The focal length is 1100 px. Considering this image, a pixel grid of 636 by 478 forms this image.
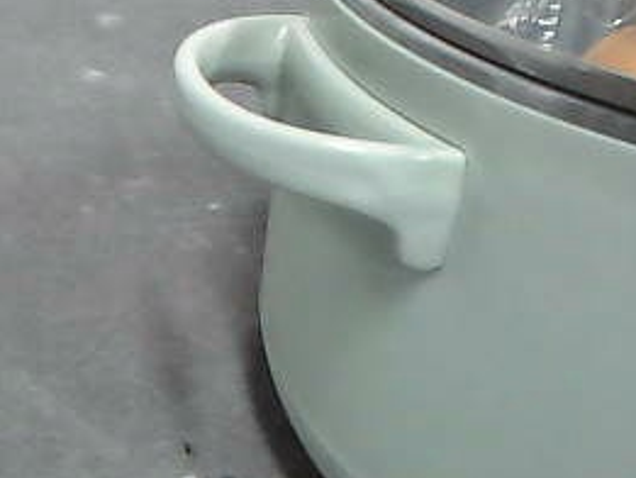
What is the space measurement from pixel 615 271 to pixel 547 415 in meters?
0.033

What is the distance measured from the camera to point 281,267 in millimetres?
270

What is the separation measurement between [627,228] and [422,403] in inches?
2.38

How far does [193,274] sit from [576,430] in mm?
198

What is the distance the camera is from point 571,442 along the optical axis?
0.666 feet

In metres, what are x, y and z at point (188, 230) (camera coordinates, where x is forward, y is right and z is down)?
(0.400, -0.047, -0.003)

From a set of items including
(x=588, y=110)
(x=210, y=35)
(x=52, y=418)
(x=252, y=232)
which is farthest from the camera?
(x=252, y=232)

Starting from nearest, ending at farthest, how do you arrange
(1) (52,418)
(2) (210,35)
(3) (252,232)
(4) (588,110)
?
1. (4) (588,110)
2. (2) (210,35)
3. (1) (52,418)
4. (3) (252,232)

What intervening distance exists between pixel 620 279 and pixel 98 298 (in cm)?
21.2

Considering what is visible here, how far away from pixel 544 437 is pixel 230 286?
0.593 ft

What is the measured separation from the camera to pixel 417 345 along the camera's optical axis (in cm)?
21.7

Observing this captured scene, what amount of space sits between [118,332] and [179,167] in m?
0.112

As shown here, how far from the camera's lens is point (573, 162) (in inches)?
7.24

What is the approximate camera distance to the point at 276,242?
272mm

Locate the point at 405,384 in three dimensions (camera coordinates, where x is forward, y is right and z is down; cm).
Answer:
(22.5, 1.8, 2.9)

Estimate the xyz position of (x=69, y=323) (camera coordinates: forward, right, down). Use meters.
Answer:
(0.346, -0.079, 0.027)

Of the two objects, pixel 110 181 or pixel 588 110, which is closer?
pixel 588 110

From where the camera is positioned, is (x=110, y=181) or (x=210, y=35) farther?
(x=110, y=181)

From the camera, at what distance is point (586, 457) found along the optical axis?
0.664ft

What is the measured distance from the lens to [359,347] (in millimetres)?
234

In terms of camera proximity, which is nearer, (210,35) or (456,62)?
(456,62)

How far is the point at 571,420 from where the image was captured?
0.201m

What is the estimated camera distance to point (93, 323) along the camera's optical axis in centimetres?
34.7
